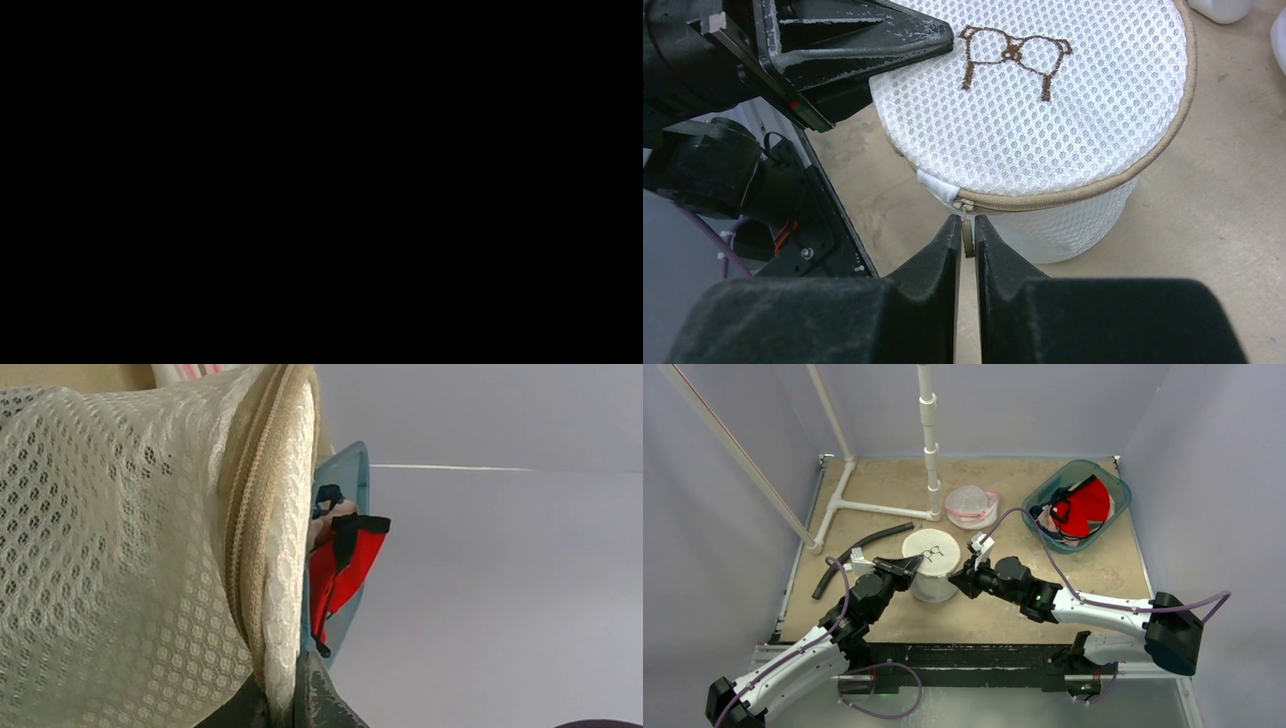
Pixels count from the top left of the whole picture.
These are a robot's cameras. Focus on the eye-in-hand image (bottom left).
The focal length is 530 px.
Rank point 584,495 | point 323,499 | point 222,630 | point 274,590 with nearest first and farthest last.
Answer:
point 274,590 → point 222,630 → point 323,499 → point 584,495

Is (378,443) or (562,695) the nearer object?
(562,695)

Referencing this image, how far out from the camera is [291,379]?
0.129 m

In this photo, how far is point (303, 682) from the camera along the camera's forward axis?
0.382 ft

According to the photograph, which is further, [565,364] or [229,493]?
[565,364]

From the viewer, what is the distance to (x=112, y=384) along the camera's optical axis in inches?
13.64

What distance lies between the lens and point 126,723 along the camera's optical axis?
0.146m

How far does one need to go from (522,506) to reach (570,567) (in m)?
0.136

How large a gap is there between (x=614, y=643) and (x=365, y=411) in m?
0.536

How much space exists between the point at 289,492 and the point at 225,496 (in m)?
0.015

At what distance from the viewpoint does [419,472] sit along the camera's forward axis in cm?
101.2

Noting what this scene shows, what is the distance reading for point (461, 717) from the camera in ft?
2.625

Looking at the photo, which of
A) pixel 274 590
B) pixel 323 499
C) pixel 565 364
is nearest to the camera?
pixel 274 590

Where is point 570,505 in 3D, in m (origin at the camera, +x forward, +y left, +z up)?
(0.926, -0.433, 0.069)

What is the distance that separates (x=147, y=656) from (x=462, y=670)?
0.758 m

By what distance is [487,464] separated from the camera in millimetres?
976

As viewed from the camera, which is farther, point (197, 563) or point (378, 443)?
point (378, 443)

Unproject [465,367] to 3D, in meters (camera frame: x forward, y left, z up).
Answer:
(0.776, -0.207, 0.257)

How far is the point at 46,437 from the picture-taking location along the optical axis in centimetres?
15.2

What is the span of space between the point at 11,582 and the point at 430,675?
76.5 cm

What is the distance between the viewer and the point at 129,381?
0.364 meters

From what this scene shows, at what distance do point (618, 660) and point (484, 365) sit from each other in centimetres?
48.3

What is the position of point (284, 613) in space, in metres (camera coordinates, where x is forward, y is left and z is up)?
(0.113, 0.008, -0.014)
